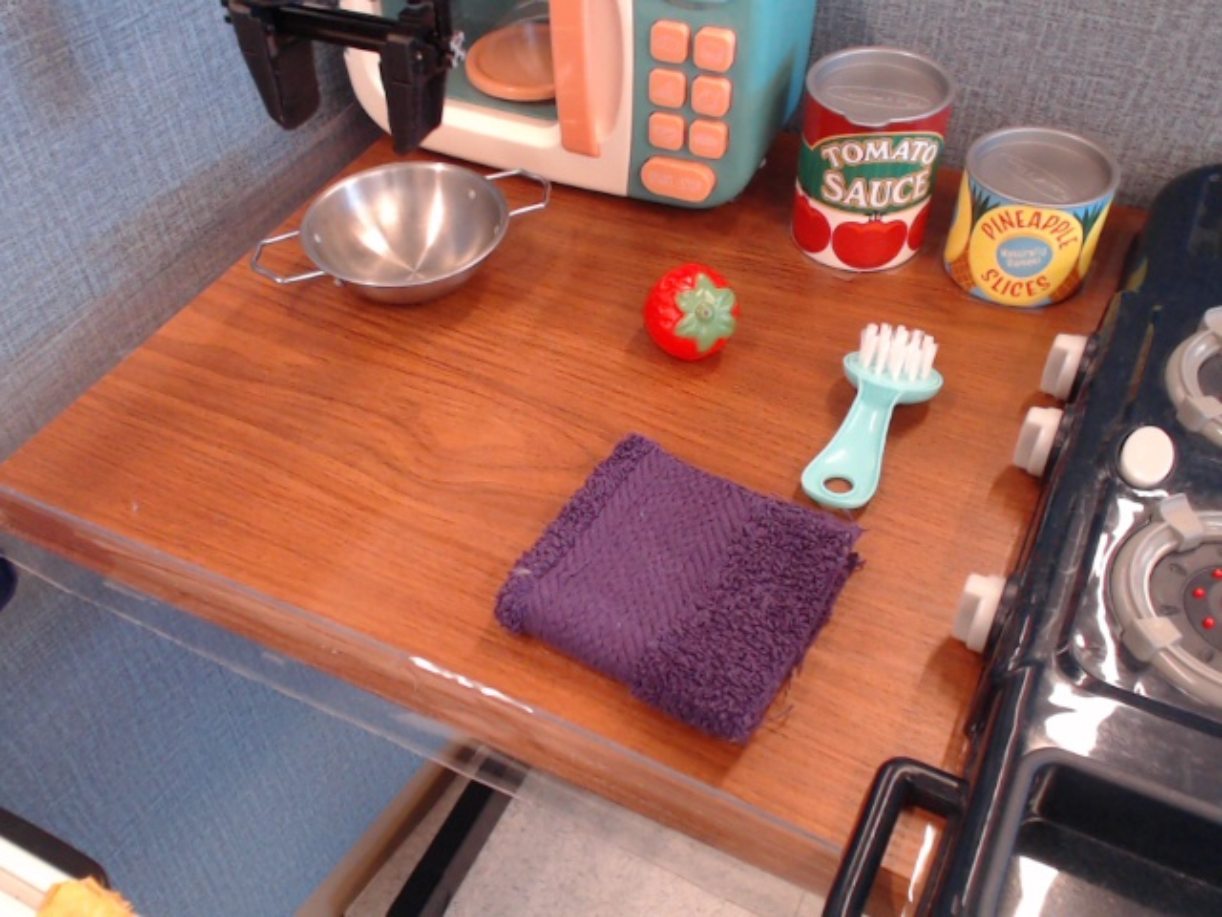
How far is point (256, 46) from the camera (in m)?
0.452
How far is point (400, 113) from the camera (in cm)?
44.8
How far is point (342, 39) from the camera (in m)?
0.445
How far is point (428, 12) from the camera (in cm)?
43.0
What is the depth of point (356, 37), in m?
0.442
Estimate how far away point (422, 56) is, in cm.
43.3
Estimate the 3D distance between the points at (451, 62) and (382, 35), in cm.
2.9
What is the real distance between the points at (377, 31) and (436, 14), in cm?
2.7
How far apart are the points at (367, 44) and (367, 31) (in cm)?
0.6
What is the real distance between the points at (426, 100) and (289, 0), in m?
0.064
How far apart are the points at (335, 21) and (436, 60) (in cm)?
4.3
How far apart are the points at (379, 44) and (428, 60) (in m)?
0.021
